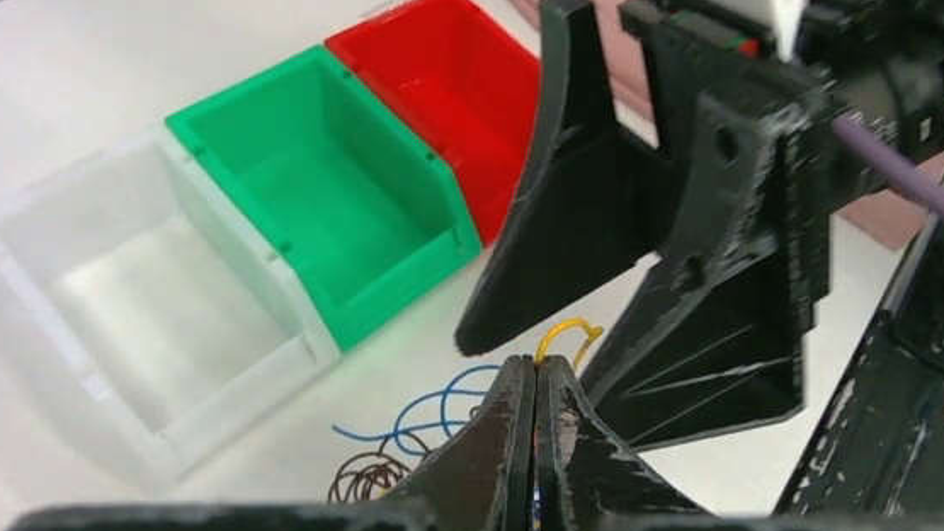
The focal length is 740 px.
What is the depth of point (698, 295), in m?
0.176
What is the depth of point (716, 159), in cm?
16.4
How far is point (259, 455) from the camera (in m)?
0.447
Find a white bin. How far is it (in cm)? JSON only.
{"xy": [160, 293], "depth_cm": 48.4}
